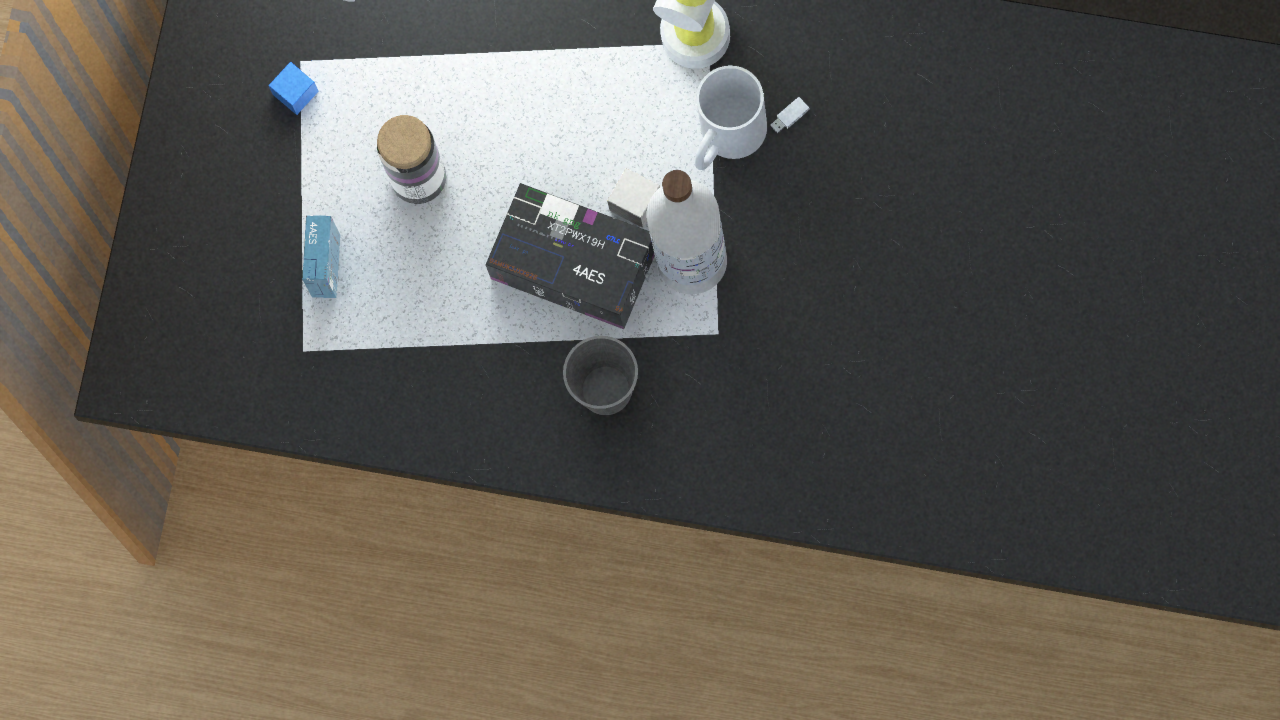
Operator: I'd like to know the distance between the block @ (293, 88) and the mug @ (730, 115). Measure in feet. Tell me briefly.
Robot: Best guess: 1.6 feet.
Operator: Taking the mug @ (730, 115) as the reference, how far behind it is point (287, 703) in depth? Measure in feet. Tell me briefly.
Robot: Point (287, 703) is 2.4 feet farther back.
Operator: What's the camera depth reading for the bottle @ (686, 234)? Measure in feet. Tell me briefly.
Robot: The depth is 15.1 feet.
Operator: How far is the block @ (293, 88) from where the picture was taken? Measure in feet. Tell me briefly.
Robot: Roughly 15.9 feet.
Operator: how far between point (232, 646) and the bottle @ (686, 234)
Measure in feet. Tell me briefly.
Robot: Somewhere around 4.1 feet.
